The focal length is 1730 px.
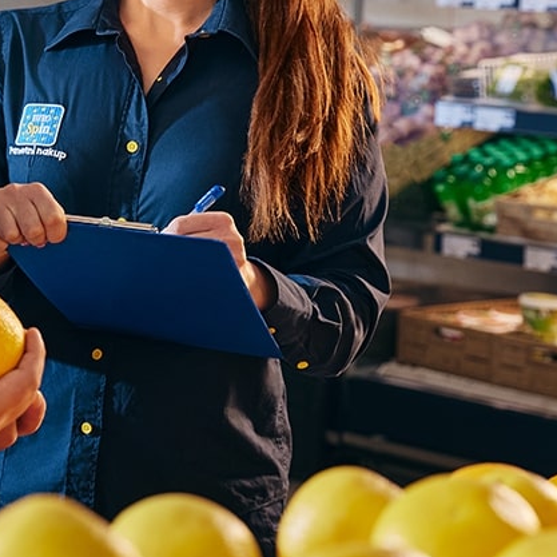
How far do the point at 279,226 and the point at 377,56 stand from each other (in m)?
0.48

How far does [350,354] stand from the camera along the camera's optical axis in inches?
101

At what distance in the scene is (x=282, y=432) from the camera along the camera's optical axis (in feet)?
8.45

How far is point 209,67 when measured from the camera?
2.54 metres

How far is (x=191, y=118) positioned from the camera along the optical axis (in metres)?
2.50

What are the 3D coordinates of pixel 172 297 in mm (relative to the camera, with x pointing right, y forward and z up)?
(-131, 2155, -23)

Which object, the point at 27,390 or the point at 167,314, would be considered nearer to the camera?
the point at 27,390

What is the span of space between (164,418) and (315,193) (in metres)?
0.39

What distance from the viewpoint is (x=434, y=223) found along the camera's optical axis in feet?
17.4

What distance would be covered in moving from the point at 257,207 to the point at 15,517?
140 centimetres

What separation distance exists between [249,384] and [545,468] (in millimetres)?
2646

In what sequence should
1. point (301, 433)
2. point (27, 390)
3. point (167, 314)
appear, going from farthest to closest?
point (301, 433)
point (167, 314)
point (27, 390)

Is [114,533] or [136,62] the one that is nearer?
[114,533]

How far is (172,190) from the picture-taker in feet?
8.08

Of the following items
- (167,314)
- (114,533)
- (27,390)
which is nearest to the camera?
(114,533)

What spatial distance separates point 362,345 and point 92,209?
0.45 meters

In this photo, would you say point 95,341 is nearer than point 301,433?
Yes

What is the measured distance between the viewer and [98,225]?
2040 mm

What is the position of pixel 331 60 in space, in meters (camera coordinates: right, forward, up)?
(0.08, 2.59, 0.33)

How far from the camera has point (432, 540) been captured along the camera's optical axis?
117 cm

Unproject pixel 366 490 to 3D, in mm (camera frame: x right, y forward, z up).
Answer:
(64, 1271, -154)

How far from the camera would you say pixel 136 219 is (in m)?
2.48

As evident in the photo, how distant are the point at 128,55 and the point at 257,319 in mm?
569
